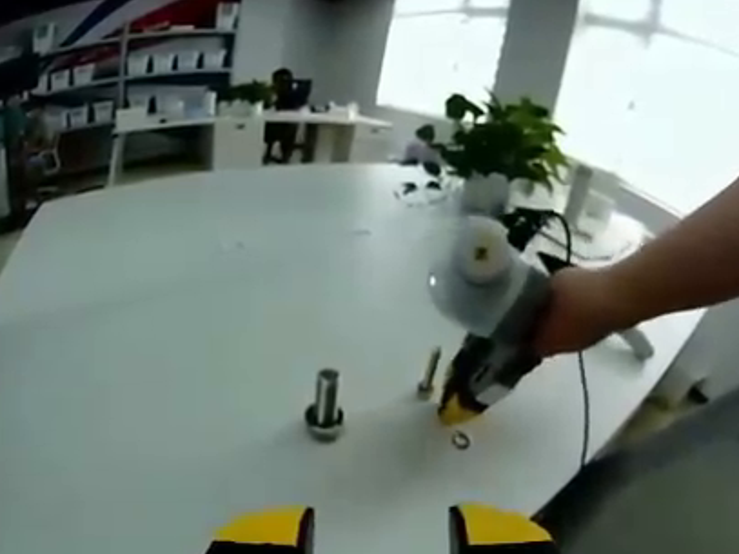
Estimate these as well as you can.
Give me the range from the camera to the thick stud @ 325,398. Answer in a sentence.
The thick stud @ 325,398 appears at a camera distance of 0.307 m.
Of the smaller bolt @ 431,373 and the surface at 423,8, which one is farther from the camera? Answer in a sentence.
Of the surface at 423,8 and the smaller bolt @ 431,373, the one farther from the camera is the surface at 423,8.
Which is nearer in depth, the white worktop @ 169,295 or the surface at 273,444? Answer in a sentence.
Between the white worktop @ 169,295 and the surface at 273,444, the one closer to the camera is the surface at 273,444.
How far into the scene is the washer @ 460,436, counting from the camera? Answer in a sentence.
The distance between the lens and the washer @ 460,436 is 0.345 m.
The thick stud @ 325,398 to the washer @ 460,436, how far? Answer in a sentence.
Between the thick stud @ 325,398 and the washer @ 460,436, the distance is 0.142 m.
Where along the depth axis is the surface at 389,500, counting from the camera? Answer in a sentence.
The surface at 389,500 is at a depth of 0.274 m.
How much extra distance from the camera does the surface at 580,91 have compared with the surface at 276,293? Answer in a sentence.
The depth offset of the surface at 580,91 relative to the surface at 276,293 is 1.792 m.
